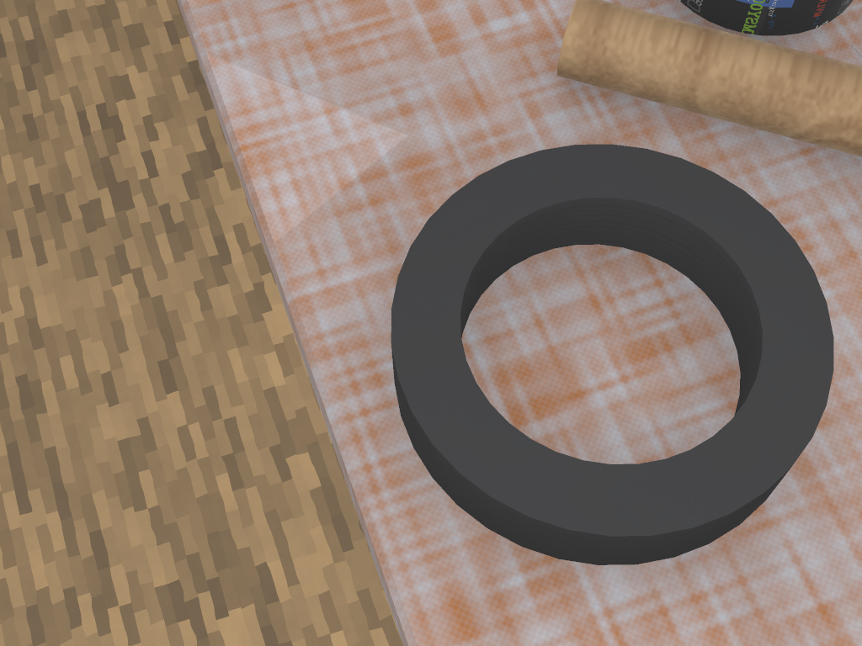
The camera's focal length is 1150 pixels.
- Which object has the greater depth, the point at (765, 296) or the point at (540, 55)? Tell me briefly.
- The point at (540, 55), I'd say.
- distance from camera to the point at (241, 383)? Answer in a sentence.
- It's 106.6cm away.
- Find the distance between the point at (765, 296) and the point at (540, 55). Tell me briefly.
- About 11.5cm.
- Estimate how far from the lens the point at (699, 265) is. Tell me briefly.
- Around 31.4cm.
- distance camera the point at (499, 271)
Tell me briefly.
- Maybe 32.1cm.
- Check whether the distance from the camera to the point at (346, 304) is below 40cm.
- Yes.
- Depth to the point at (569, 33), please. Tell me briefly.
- Roughly 33.5cm from the viewpoint.
